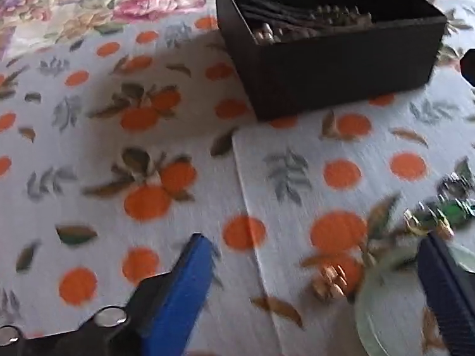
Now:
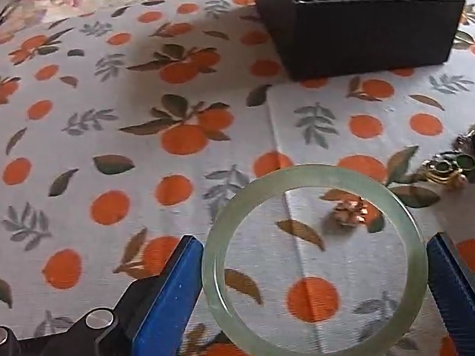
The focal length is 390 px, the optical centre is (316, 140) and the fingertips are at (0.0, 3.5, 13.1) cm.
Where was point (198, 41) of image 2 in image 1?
[158, 78]
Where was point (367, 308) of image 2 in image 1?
out of view
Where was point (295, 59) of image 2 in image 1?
[261, 100]
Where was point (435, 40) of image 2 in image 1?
[415, 64]
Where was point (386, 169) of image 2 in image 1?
[365, 226]
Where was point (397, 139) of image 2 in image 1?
[377, 186]
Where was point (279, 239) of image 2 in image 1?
[255, 318]
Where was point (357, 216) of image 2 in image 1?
[336, 287]
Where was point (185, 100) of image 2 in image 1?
[146, 153]
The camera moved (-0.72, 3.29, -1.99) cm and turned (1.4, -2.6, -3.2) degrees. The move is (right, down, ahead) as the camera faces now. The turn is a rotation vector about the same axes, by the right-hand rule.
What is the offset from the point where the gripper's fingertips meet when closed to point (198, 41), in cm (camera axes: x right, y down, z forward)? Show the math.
Same point in image 1: (158, 78)
Lens distortion: large, but it mostly cancels out here
With the camera's turn undone = (158, 78) rotated by (-1.4, 2.6, 3.2) degrees = (182, 81)
Shift in y = 81 - 41 = 40 px
Pixels from centre = 81 - 140 = -59 px
Depth = (focal length × move down - pixels from centre × move ahead) / shift = (390 × 3.29 - (-59) × (-1.99)) / 40 = (1283.1 - 117.41) / 40 = 1165.69 / 40 = 29.1 cm
Right of the camera ≈ -9.3 cm
Down from the camera ≈ -7.8 cm
From the fingertips = (right, down, depth) - fingertips = (-9.3, -7.8, 29.1) - (0.0, 3.5, 13.1) = (-9.3, -11.3, 16.0) cm
Between the fingers? no
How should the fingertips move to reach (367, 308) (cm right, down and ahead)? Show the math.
Same point in image 1: out of view, so can't triangulate
Depth ≈ 15.0 cm
Right of the camera ≈ 2.1 cm
Down from the camera ≈ 6.9 cm
From the fingertips = (right, down, depth) - fingertips = (2.1, 6.9, 15.0) - (0.0, 3.5, 13.1) = (2.1, 3.4, 1.9) cm
Between the fingers? no
